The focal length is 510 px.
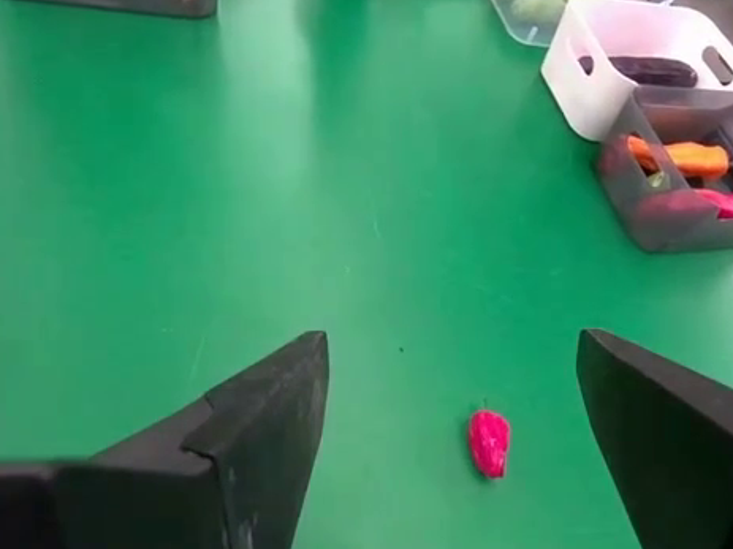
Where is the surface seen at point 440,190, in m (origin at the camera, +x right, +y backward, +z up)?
(0.067, -0.454, 0.075)

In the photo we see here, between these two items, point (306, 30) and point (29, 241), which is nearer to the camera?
point (29, 241)

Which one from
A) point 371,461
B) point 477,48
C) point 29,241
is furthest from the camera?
point 477,48

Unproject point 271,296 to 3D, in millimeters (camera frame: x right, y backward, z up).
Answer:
(-66, -373, -16)

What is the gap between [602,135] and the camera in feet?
1.66

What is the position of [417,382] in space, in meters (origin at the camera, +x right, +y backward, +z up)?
(0.036, -0.352, -0.074)

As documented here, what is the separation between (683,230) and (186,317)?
409mm

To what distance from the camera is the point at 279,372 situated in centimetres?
8.4

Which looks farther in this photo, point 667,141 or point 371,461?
point 667,141

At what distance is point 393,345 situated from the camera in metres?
0.36

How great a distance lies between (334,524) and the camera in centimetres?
29.7

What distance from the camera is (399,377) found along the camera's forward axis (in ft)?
1.16

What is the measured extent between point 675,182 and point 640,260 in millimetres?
77

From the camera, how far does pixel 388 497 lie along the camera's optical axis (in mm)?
308

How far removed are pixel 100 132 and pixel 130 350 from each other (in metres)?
0.20

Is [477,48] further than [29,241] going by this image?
Yes

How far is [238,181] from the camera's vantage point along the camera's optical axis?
427 millimetres

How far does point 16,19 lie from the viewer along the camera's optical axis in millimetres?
494

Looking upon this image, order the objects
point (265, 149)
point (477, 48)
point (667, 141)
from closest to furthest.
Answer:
point (265, 149) < point (667, 141) < point (477, 48)

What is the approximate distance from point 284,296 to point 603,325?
25.3cm

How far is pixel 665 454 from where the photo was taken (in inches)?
3.06

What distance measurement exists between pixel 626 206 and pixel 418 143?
0.668 ft

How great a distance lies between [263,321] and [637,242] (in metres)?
0.34
